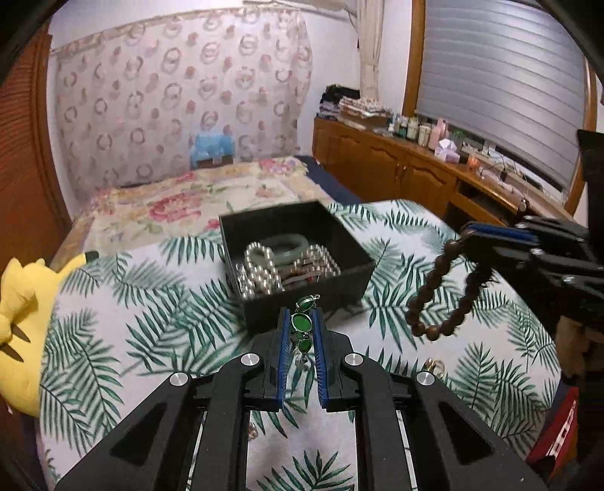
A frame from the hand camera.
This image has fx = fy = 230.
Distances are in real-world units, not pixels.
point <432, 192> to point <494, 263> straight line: 129.7 cm
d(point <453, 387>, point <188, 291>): 30.1 cm
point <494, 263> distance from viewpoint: 10.1 cm
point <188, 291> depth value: 23.6 cm
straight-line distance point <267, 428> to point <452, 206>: 136.7 cm
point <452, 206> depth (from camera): 109.8 cm
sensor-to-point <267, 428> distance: 14.4 cm
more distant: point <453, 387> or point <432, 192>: point <432, 192>
